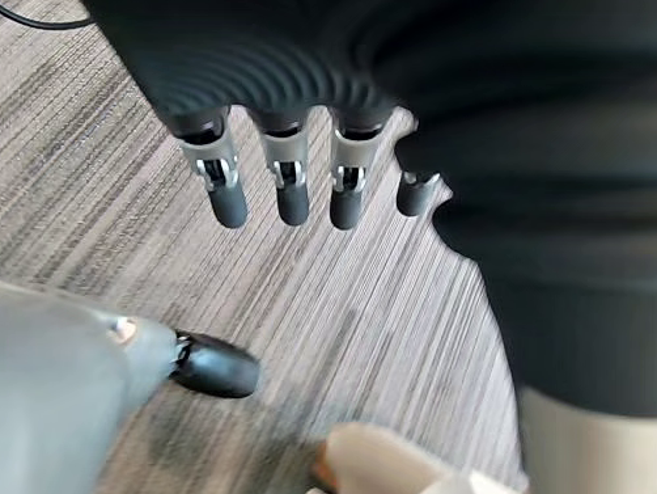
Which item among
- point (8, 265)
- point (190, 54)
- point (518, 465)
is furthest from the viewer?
point (518, 465)

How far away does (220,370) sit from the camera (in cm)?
47.6

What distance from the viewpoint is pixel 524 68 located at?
54mm

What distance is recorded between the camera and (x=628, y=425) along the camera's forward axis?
0.07 meters

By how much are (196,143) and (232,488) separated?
49.3cm

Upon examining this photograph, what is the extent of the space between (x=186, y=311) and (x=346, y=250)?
251 millimetres

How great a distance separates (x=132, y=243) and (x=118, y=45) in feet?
1.56

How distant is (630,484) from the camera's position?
0.07 meters

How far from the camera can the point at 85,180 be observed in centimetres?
49.6

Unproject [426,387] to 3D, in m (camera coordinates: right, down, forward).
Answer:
(0.146, 0.212, 0.610)

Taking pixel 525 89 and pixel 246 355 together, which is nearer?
pixel 525 89

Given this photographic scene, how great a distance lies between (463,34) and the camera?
55 millimetres

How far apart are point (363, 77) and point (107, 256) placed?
1.641ft

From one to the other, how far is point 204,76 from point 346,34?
0.112 feet

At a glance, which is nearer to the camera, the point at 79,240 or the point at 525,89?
the point at 525,89

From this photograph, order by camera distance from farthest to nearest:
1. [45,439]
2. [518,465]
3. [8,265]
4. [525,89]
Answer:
[518,465], [8,265], [45,439], [525,89]

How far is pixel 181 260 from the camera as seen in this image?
1.700 feet

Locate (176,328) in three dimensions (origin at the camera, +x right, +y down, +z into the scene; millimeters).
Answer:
(-197, 105, 498)

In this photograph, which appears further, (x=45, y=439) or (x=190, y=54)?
(x=45, y=439)

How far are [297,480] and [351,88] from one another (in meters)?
0.55

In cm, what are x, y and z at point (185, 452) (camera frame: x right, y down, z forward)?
(-17.6, 25.1, 47.4)

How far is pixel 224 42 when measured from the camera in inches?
2.91

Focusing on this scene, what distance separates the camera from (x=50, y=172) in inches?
19.05
